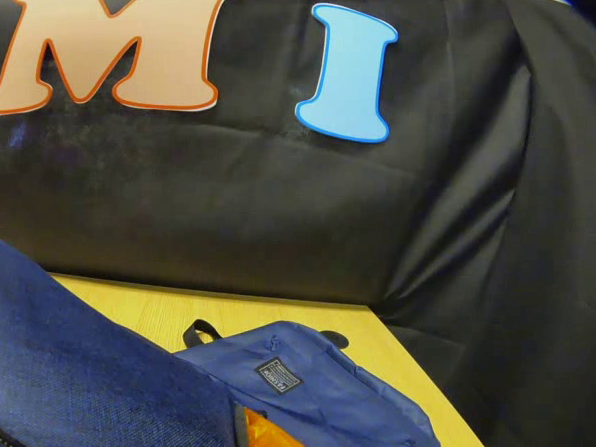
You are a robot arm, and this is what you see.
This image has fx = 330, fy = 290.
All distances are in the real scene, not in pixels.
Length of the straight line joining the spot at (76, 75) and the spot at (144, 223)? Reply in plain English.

I get 0.312m.

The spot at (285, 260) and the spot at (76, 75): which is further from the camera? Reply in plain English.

Probably the spot at (285, 260).

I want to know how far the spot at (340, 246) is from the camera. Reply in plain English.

Estimated at 0.602m.

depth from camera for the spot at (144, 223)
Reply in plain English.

I'd estimate 0.490m.

